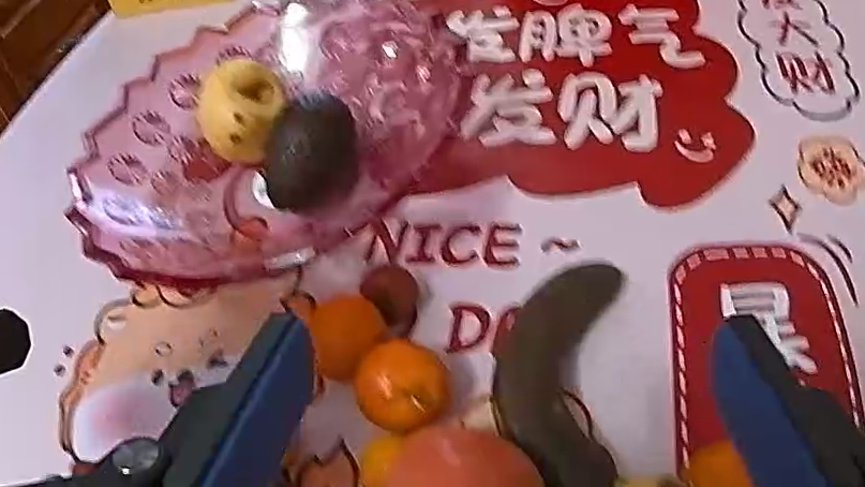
Would you say the small orange at [399, 380] is wider than 10 centimetres? (yes/no)
Answer:
No
Estimate the distance from the camera to the small orange at [399, 380]. In cm, please. A rough figure will do.
Answer:
About 28 centimetres.
